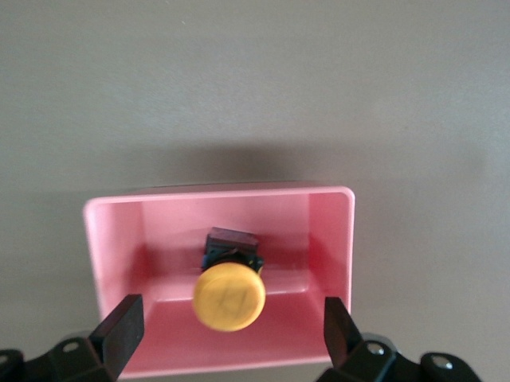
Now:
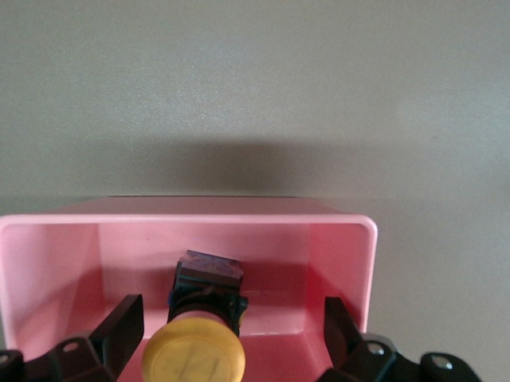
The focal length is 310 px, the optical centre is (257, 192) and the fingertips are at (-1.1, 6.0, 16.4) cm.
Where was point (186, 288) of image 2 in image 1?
[216, 251]
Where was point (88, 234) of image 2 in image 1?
[137, 216]
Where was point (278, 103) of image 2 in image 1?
[278, 107]
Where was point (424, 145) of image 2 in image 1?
[397, 134]
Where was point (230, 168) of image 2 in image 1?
[243, 160]
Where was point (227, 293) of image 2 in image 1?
[248, 254]
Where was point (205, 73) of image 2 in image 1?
[220, 87]
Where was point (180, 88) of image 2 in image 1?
[201, 100]
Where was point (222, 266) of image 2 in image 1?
[241, 237]
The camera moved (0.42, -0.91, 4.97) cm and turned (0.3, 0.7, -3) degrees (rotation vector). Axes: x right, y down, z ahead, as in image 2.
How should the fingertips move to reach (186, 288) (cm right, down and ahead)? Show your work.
Match in image 1: (216, 251)
Lens distortion: small
With the camera's turn undone = (216, 251) rotated by (-0.3, -0.7, 3) degrees = (209, 250)
Parallax in y = 250 - 288 = -38 px
Pixels from centre = 250 - 192 = 58 px
Depth = (focal length · move down - pixels from centre · move ahead) / parallax = (310 · (-0.91) - 58 · 4.97) / (-38) = (-282.1 - 288.26) / (-38) = -570.36 / (-38) = 15.0 cm
Right of the camera = (x - centre x) · depth / focal length = (186 - 257) · 15.0 / 310 = -3.4 cm
Down from the camera = (y - centre y) · depth / focal length = (288 - 192) · 15.0 / 310 = 4.6 cm
From the fingertips = (right, down, depth) - fingertips = (-3.4, 4.6, 15.0) - (-1.1, 6.0, 16.4) = (-2.3, -1.4, -1.4) cm
Would closing now pinch that exact spot? maybe
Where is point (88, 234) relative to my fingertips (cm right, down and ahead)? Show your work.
Match in image 1: (137, 216)
Lens distortion: small
With the camera's turn undone = (137, 216) rotated by (-0.3, -0.7, 3) degrees = (131, 211)
Parallax in x = 131 - 88 = 43 px
Pixels from centre = 131 - 257 = -126 px
Depth = (focal length · move right - pixels from centre · move ahead) / parallax = (310 · 0.42 - (-126) · 4.97) / 43 = (130.2 - (-626.22)) / 43 = 756.42 / 43 = 17.6 cm
Right of the camera = (x - centre x) · depth / focal length = (88 - 257) · 17.6 / 310 = -9.6 cm
Down from the camera = (y - centre y) · depth / focal length = (234 - 192) · 17.6 / 310 = 2.4 cm
From the fingertips = (right, down, depth) - fingertips = (-9.6, 2.4, 17.6) - (-1.1, 6.0, 16.4) = (-8.5, -3.6, 1.2) cm
Would closing now pinch that exact spot? no
